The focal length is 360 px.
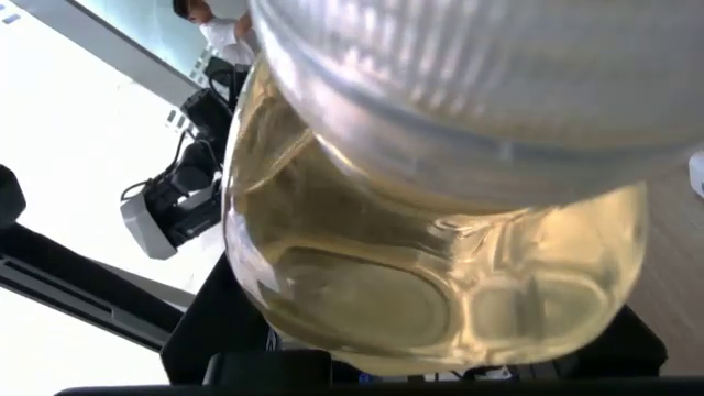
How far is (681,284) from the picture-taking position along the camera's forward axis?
324 millimetres

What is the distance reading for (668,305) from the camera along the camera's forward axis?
322 mm

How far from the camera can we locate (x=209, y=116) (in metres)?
0.618

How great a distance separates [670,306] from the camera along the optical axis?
320 mm

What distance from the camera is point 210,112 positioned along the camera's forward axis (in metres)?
0.617

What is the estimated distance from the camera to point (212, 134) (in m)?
0.634
